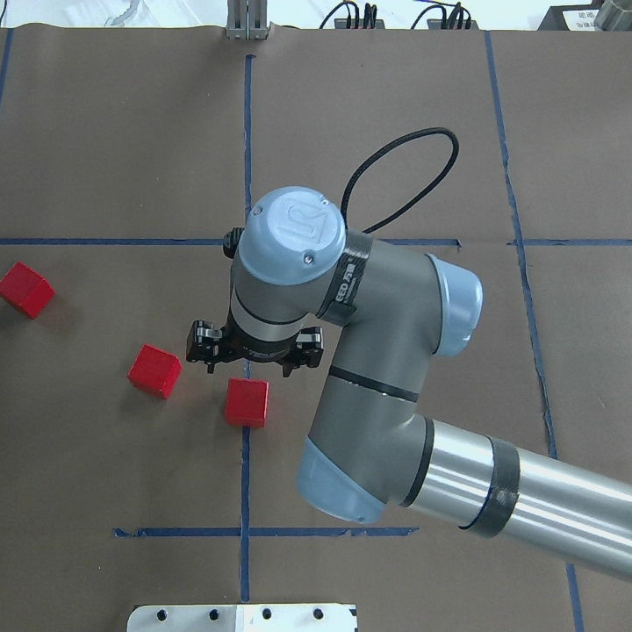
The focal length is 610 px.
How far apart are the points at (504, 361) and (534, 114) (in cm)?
42.2
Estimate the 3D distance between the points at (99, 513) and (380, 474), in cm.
43.2
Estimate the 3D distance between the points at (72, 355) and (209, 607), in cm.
36.7
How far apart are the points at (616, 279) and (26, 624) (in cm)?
90.2
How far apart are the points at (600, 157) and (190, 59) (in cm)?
67.4
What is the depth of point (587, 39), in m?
1.03
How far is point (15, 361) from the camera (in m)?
0.83
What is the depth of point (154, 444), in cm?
79.3
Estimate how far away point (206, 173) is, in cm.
93.7
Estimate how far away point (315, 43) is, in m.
1.03
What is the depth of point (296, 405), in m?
0.81
